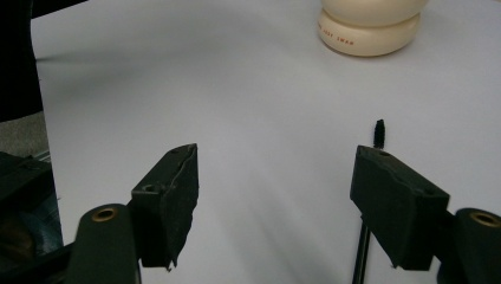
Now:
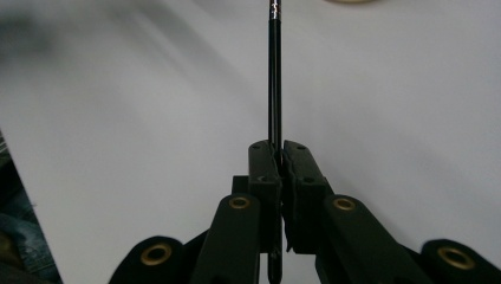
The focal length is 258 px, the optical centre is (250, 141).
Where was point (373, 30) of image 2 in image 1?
[379, 82]
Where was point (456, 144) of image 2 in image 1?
[452, 187]
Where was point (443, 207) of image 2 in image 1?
hidden
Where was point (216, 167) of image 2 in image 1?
[224, 183]
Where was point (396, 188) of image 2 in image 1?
hidden
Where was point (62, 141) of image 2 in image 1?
[93, 146]
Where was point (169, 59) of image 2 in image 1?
[198, 90]
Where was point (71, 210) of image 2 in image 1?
[88, 205]
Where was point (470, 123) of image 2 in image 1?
[466, 169]
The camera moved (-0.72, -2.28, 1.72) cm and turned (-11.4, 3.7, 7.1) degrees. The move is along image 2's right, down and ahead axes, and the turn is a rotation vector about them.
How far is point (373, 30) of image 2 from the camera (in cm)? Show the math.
In image 1: (379, 82)
Lens distortion: small
With the camera's turn undone = (379, 82) rotated by (11.4, -3.7, -7.1) degrees = (356, 12)
Parallax in y = 12 - 30 = -18 px
Pixels from centre = 12 - 141 = -129 px
Depth = (focal length * move down - pixels from centre * move ahead) / parallax = (258 * (-2.28) - (-129) * 1.72) / (-18) = (-588.24 - (-221.88)) / (-18) = -366.36 / (-18) = 20.4 cm
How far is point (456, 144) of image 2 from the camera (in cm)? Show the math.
In image 1: (452, 187)
Lens distortion: small
With the camera's turn undone = (452, 187) rotated by (11.4, -3.7, -7.1) degrees = (426, 111)
Parallax in y = 111 - 144 = -33 px
Pixels from centre = 111 - 141 = -30 px
Depth = (focal length * move down - pixels from centre * move ahead) / parallax = (258 * (-2.28) - (-30) * 1.72) / (-33) = (-588.24 - (-51.6)) / (-33) = -536.64 / (-33) = 16.3 cm
